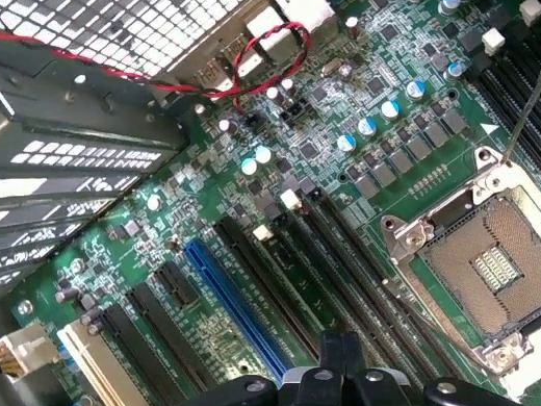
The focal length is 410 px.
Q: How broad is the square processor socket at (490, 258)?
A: My estimate is 4.9 cm.
